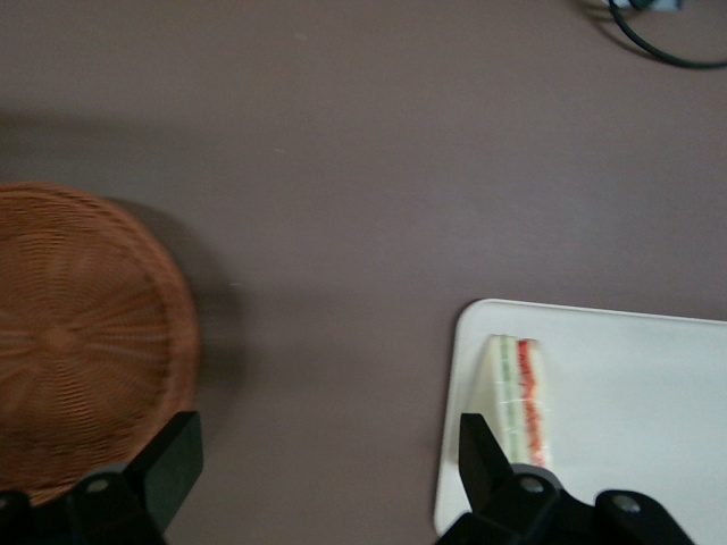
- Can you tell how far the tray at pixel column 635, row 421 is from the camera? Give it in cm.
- 46.0 cm
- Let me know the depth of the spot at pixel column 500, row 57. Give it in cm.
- 43.5 cm
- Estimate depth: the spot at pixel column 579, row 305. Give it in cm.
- 45.2 cm
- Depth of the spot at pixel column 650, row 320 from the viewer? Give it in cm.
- 45.4 cm
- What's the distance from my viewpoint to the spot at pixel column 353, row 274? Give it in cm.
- 44.7 cm
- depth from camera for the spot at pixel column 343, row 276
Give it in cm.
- 44.7 cm
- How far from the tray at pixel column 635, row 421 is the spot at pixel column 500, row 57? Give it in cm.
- 40.1 cm
